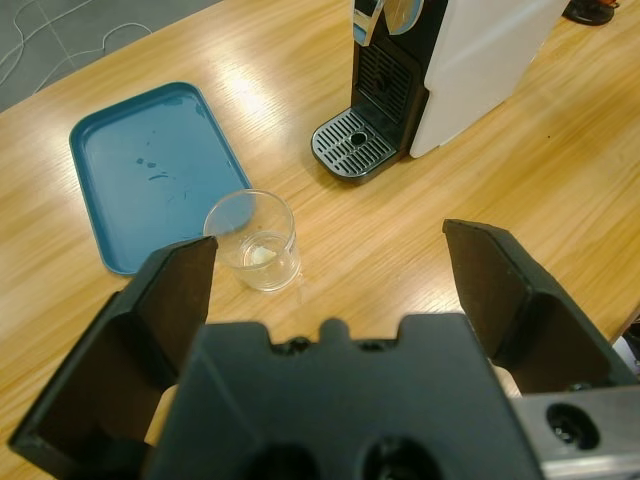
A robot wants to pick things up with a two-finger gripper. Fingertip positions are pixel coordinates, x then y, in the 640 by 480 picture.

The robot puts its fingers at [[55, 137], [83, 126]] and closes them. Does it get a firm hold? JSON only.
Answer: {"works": false, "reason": "finger_hits_object"}

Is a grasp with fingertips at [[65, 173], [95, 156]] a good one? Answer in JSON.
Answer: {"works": true}

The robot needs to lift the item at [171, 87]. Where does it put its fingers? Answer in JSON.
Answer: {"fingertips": [[70, 192], [101, 178]]}

